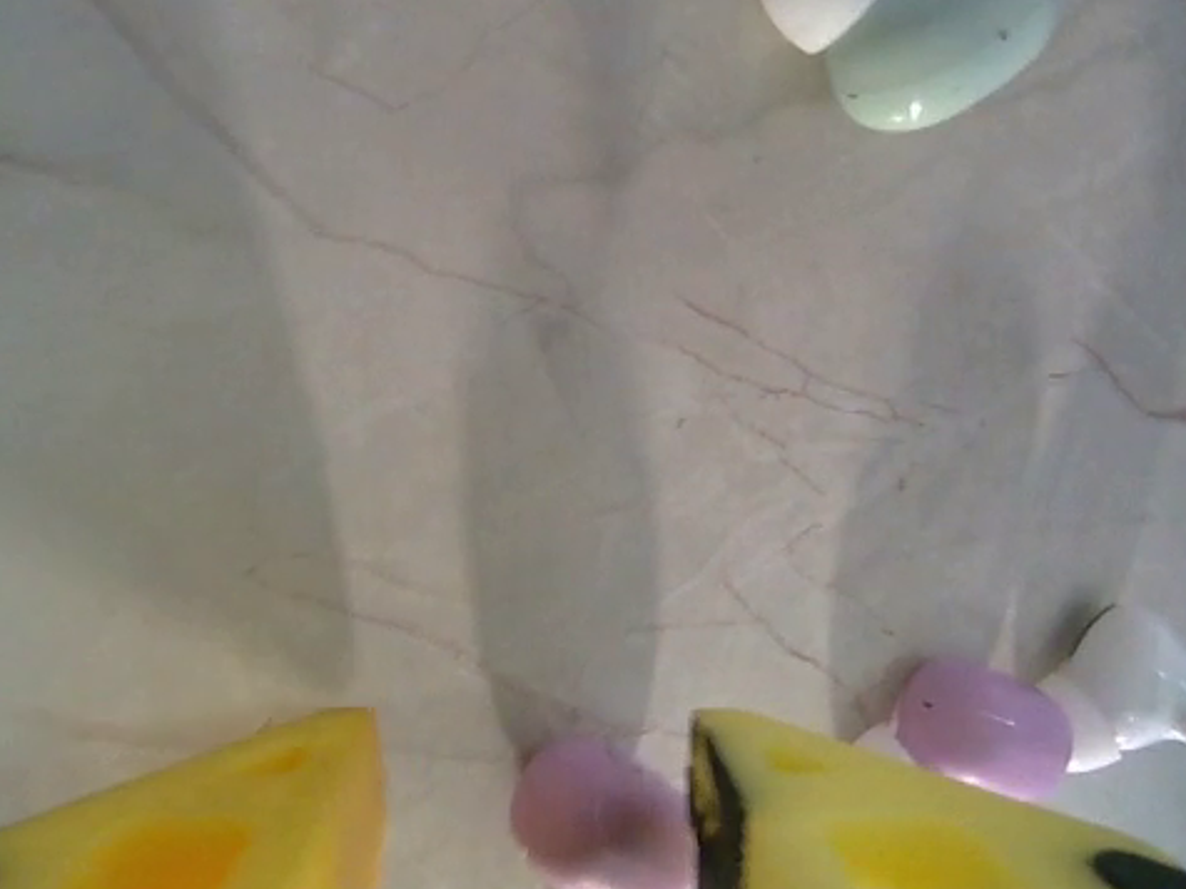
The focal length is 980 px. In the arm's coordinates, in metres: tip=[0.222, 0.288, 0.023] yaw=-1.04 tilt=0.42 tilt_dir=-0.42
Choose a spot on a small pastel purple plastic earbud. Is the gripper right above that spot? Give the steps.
Small pastel purple plastic earbud: at (599, 825)
Going straight down, the gripper lands at: (502, 711)
Offset right in the picture ≈ 0.007 m
Offset up in the picture ≈ -0.009 m
Picture right, in the arm's axes = (cos(yaw), sin(yaw)) = (cos(-1.04), sin(-1.04)) = (0.506, -0.862)
Picture up, in the arm's axes = (-sin(yaw), cos(yaw)) = (0.862, 0.506)
Move = offset right × picture right + offset up × picture up = 0.007 × (0.506, -0.862) + (-0.009) × (0.862, 0.506) = (-0.004, -0.011) m
Goal = tip + move = (0.222, 0.288) + (-0.004, -0.011) = (0.218, 0.277) m
Distance to move = √((-0.004)² + (-0.011)²) = 0.012 m
Lined up (within 0.02 m)? 0.012 < 0.02, so yes
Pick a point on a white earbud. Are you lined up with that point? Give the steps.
White earbud: at (1132, 688)
Going straight down, the gripper lands at: (502, 711)
Offset right in the picture ≈ 0.078 m
Offset up in the picture ≈ -0.009 m, ignoring height (the point only appears above the landing spot because of the viewpoint)
Picture right, in the arm's axes = (cos(yaw), sin(yaw)) = (cos(-1.04), sin(-1.04)) = (0.506, -0.862)
Picture up, in the arm's axes = (-sin(yaw), cos(yaw)) = (0.862, 0.506)
Move = offset right × picture right + offset up × picture up = 0.078 × (0.506, -0.862) + (-0.009) × (0.862, 0.506) = (0.032, -0.072) m
Goal = tip + move = (0.222, 0.288) + (0.032, -0.072) = (0.254, 0.216) m
Distance to move = √(0.032² + (-0.072)²) = 0.079 m
Lined up (within 0.02 m)? 0.079 ≥ 0.02, so no
